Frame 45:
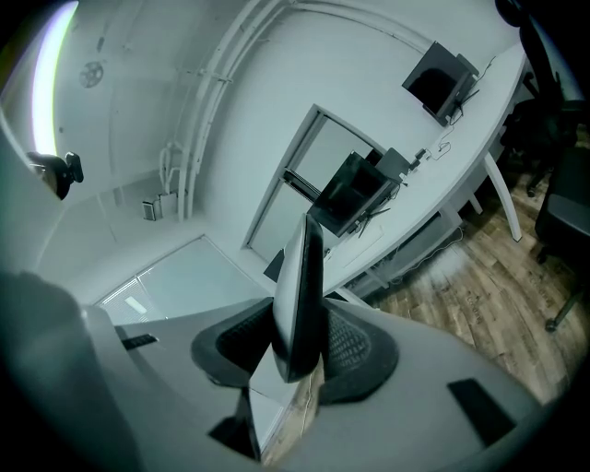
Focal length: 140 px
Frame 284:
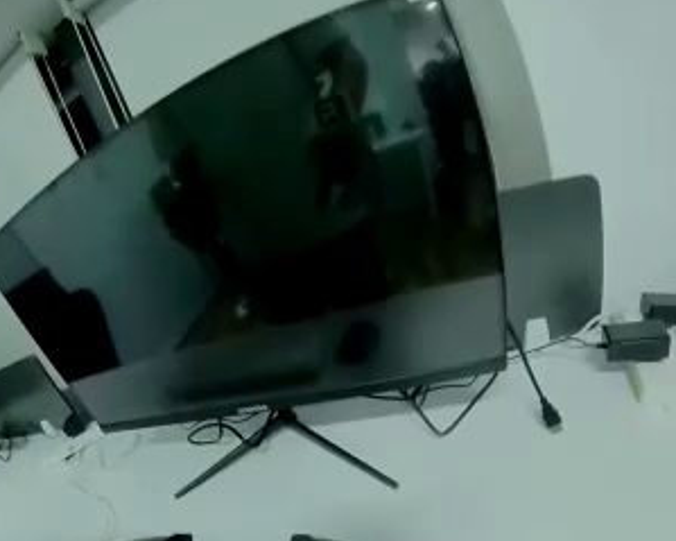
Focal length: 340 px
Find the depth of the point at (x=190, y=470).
44 centimeters
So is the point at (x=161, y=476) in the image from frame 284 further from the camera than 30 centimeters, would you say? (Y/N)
Y
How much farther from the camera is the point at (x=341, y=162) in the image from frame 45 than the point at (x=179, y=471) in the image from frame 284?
81 centimeters
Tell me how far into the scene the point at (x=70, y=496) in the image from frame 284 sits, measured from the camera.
41 centimeters
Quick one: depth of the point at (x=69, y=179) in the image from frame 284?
29 centimeters
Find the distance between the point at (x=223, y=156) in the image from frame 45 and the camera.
153 centimeters
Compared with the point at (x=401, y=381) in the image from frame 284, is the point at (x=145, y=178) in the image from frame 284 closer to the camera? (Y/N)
Y
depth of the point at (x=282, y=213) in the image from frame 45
170 centimeters
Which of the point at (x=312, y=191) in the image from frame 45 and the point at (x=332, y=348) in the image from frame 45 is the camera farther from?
the point at (x=312, y=191) in the image from frame 45
